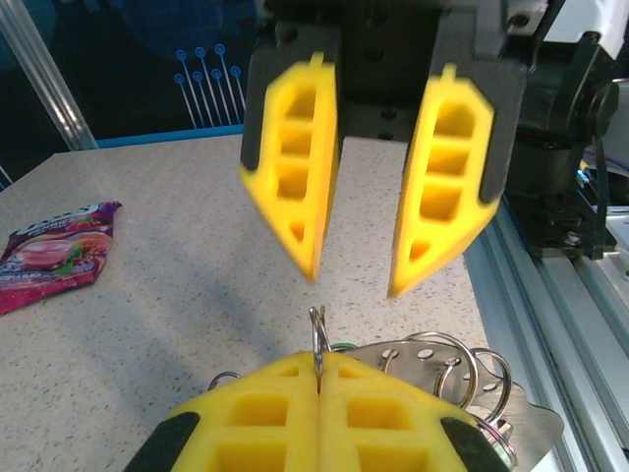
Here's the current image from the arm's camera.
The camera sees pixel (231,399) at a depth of 6.9 cm.
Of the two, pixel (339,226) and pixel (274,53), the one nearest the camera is pixel (274,53).
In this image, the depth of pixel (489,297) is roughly 31.9 cm.
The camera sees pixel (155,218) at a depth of 48.7 cm.
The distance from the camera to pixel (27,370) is 32.2 cm.
